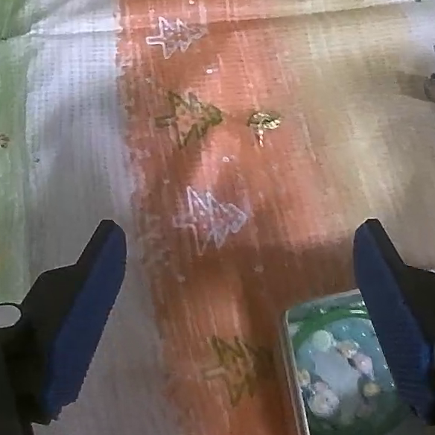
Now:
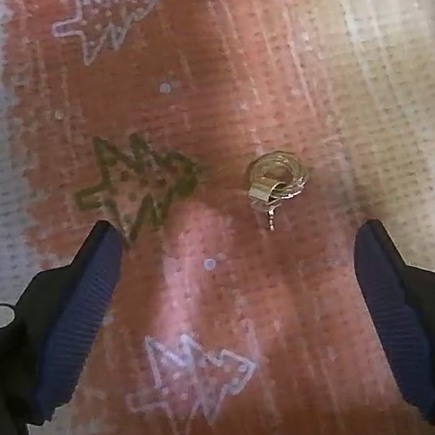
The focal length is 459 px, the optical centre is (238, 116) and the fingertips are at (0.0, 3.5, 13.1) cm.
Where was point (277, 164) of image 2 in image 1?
[266, 114]
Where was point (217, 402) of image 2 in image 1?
[222, 235]
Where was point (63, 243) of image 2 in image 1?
[143, 144]
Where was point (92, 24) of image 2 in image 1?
[169, 40]
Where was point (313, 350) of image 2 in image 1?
[281, 211]
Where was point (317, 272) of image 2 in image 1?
[285, 169]
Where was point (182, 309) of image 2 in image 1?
[209, 179]
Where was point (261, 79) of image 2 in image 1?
[260, 73]
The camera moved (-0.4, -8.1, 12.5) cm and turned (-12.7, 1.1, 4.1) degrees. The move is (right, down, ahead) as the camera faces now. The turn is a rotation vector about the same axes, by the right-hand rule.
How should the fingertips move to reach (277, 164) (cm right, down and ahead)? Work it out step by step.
Same point in image 1: (266, 114)
Lens distortion: small
Without the rotation = (266, 114) rotated by (12.7, -1.1, -4.1) degrees = (254, 9)
Parallax in y = 9 − 164 = -155 px
Pixels from centre = 9 − 116 = -107 px
Depth = (focal length × move down − pixels from centre × move ahead) ÷ parallax = (459 × (-8.1) − (-107) × 12.5) ÷ (-155) = (-3717.9 − (-1337.5)) ÷ (-155) = -2380.4 ÷ (-155) = 15.4 cm
Right of the camera = (x − centre x) × depth ÷ focal length = (277 − 238) × 15.4 ÷ 459 = 1.3 cm
Down from the camera = (y − centre y) × depth ÷ focal length = (164 − 116) × 15.4 ÷ 459 = 1.6 cm
From the fingertips = (right, down, depth) − fingertips = (1.3, 1.6, 15.4) − (0.0, 3.5, 13.1) = (1.3, -1.9, 2.3) cm
Between the fingers? no
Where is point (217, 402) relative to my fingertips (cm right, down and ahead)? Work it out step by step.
Same point in image 1: (222, 235)
Lens distortion: too large to triangulate
Depth by eye ≈ 12.6 cm
Right of the camera ≈ -0.7 cm
Down from the camera ≈ 9.1 cm
From the fingertips = (right, down, depth) − fingertips = (-0.7, 9.1, 12.6) − (0.0, 3.5, 13.1) = (-0.7, 5.6, -0.5) cm
Between the fingers? no
